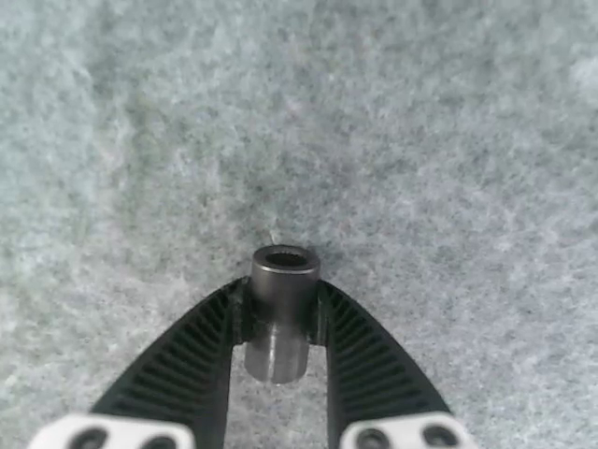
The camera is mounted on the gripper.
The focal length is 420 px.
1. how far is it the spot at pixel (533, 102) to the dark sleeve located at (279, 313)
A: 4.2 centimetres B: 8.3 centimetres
B
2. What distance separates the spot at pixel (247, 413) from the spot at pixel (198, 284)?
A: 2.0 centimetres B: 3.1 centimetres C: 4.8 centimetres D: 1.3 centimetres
C
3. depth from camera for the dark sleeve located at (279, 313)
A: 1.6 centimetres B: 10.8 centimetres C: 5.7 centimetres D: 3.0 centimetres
B
